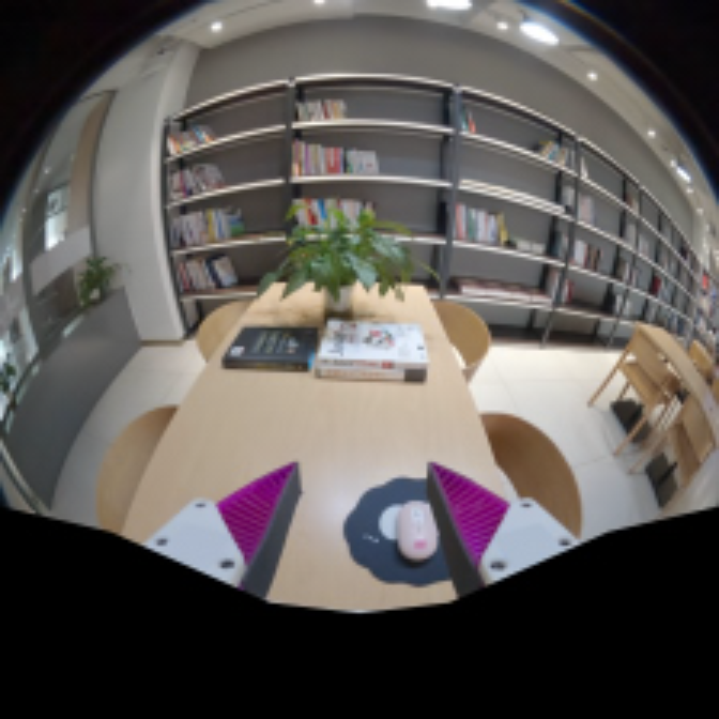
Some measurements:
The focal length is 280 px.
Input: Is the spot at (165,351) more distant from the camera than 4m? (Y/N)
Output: N
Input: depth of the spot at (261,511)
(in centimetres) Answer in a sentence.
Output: The distance from the camera to the spot at (261,511) is 10.0cm.
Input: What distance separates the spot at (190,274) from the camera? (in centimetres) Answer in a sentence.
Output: The depth of the spot at (190,274) is 206.8cm.
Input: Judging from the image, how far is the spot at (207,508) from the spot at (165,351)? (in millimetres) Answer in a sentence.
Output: Between the spot at (207,508) and the spot at (165,351), the distance is 2749mm.
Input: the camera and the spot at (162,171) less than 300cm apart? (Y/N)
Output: Y
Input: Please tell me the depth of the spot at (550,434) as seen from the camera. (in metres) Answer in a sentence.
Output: From the viewpoint of this photo, the spot at (550,434) is 1.461m away.
